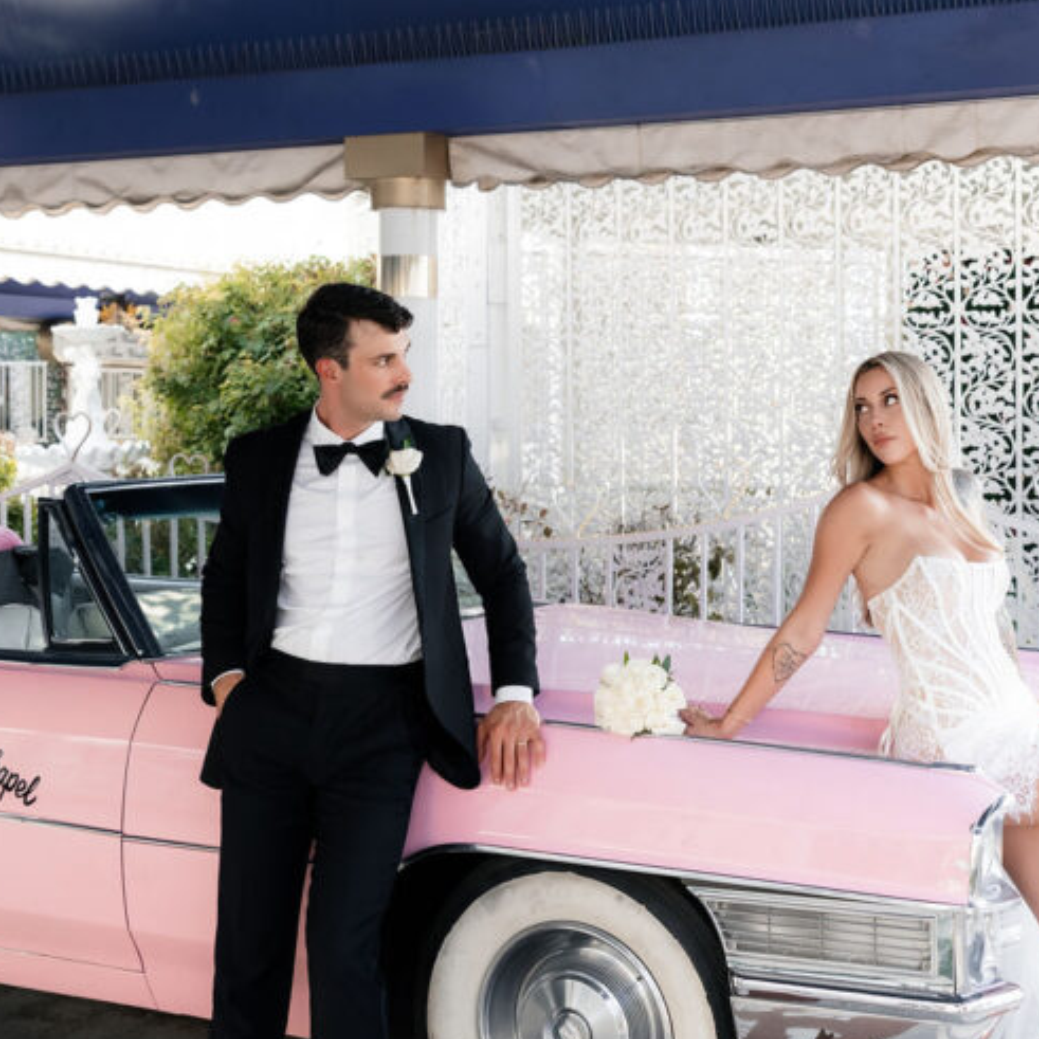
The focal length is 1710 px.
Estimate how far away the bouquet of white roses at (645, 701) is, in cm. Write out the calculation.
Edges: (593, 697), (686, 698)
Real size ~ 18.6 cm
Size in pixels = sqrt((686 - 593)**2 + (698 - 697)**2) = 93 px
Depth = focal length * real size / size in pixels = 1710 * 18.6 / 93 = 342.0 cm
